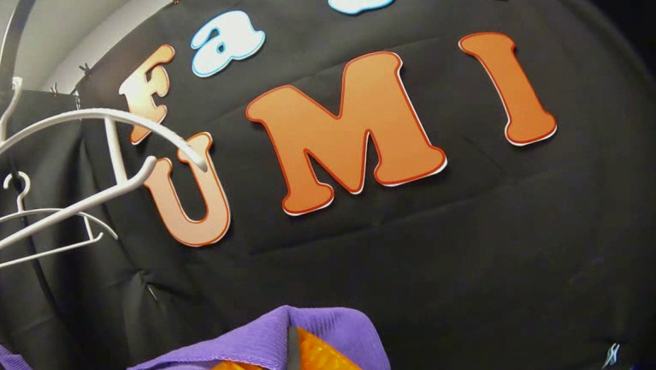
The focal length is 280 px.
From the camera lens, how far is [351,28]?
59.8 cm

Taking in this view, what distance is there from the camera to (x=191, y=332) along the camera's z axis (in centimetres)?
79.9

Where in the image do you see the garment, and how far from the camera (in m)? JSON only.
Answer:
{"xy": [240, 348], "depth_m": 0.096}

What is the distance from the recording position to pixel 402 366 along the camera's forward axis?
1.984 ft

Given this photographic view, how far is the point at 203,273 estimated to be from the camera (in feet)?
2.390

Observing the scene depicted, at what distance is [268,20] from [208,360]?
0.837 meters

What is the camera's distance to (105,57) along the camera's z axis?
76.2 cm

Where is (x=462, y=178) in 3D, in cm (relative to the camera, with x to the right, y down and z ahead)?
(30.6, -2.3, 57.0)

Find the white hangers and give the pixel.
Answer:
[26, 232]

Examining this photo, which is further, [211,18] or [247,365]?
[211,18]

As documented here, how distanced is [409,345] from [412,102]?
0.688 metres

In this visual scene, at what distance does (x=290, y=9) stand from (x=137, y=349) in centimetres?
131.9

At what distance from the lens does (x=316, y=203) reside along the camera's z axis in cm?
62.8

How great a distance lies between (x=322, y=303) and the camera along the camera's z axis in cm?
65.1

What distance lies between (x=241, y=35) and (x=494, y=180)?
2.553ft

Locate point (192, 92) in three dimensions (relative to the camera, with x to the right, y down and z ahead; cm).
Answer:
(-37.2, -31.2, 67.6)

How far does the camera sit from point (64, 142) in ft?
2.261

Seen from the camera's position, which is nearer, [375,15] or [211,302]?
[375,15]

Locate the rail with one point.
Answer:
(22, 18)
